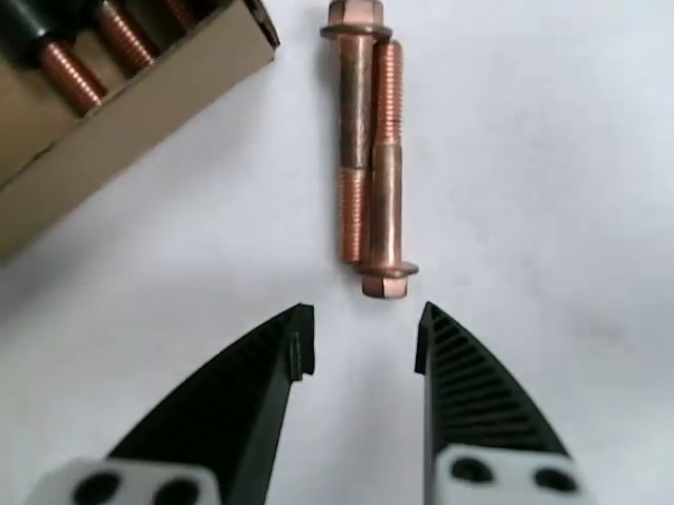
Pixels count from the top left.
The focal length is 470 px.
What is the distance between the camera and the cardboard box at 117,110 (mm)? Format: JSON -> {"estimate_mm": 106}
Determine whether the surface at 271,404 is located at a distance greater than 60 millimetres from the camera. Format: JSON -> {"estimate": true}
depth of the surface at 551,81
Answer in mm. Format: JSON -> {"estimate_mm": 147}
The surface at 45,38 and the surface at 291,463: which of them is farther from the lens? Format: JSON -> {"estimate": "surface at 291,463"}
